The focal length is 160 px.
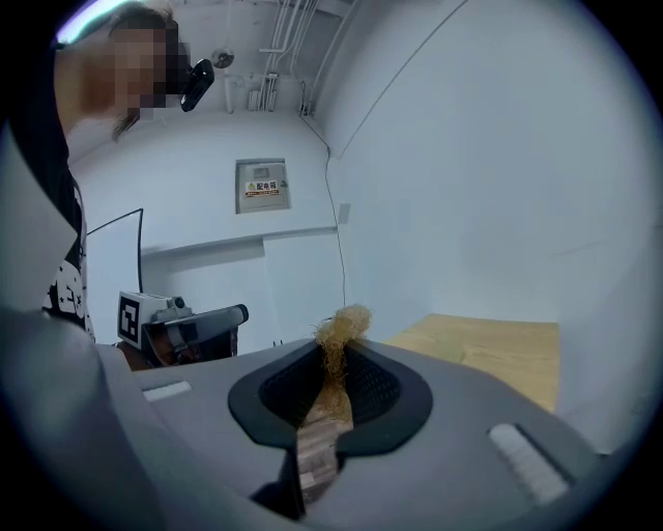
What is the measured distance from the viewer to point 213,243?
1.084m

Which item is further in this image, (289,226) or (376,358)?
(289,226)

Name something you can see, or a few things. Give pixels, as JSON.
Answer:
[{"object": "straw-coloured fibre tuft", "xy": [344, 325]}]

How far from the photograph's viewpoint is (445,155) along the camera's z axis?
0.520 metres

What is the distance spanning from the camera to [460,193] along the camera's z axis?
515 millimetres

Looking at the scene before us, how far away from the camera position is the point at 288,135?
1367mm

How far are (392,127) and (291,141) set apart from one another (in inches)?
42.82

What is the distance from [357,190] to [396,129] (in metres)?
0.538

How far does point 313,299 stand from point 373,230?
2.393 feet

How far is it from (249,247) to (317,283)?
658 millimetres

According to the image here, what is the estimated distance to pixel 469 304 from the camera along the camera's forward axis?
1.766 ft

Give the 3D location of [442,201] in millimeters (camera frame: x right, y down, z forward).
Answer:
(514, -264, 600)

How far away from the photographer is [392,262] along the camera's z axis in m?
0.977

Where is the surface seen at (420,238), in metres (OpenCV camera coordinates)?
(0.473, -0.114, 0.754)

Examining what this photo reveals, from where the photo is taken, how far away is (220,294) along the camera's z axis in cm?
111.2

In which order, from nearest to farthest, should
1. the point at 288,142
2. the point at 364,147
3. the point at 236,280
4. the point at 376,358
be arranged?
the point at 376,358
the point at 364,147
the point at 236,280
the point at 288,142

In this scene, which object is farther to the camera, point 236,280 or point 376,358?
point 236,280

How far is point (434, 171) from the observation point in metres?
0.599
